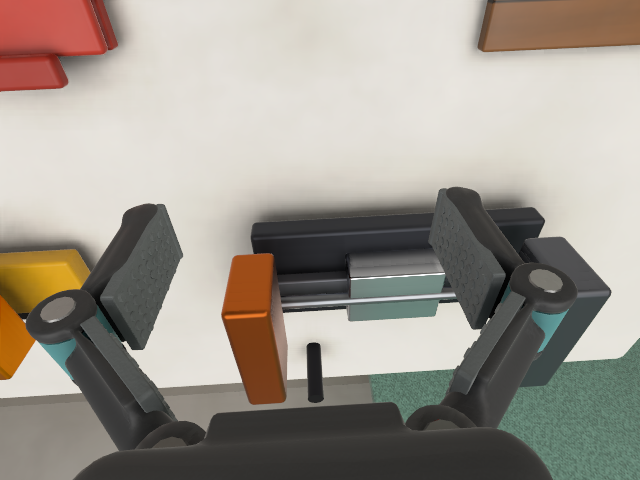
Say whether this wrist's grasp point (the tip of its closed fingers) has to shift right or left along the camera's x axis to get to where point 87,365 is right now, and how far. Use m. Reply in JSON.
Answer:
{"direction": "left", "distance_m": 0.049}

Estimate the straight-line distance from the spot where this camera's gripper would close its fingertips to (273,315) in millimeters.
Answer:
95

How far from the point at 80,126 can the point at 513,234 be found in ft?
1.022

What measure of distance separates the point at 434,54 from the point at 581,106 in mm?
112

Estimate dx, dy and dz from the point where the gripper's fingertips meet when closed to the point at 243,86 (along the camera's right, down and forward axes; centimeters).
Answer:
(-4.2, -8.8, 8.8)

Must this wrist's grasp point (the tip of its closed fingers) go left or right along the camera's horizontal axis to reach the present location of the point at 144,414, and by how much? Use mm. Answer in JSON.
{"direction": "left", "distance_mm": 30}

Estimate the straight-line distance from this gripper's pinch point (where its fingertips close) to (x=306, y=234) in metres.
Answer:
0.128

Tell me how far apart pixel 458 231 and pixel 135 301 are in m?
0.099

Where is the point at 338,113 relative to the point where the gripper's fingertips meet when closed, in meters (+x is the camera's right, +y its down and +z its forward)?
(0.018, -0.076, 0.102)

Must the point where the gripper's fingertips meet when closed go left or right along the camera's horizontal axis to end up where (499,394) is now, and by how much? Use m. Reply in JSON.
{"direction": "right", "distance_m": 0.044}

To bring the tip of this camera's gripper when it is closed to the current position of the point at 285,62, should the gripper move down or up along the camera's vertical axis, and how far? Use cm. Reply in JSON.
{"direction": "up", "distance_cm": 9.9}

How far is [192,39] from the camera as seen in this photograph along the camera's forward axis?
0.677 ft

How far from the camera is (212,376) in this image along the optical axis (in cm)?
43.2

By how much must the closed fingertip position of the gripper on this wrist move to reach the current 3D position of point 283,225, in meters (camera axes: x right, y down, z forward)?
(-0.021, -0.004, 0.135)

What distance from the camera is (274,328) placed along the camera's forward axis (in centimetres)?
21.5

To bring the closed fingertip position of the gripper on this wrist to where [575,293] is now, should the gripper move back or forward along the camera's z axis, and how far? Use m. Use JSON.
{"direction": "back", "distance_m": 0.048}

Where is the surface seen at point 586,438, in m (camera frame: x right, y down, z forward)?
(0.760, 0.566, 1.033)

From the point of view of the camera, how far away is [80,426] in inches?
64.03

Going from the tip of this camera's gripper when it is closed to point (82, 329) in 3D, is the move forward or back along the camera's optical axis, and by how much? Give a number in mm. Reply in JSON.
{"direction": "back", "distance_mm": 47}

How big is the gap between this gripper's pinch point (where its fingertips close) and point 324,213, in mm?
153
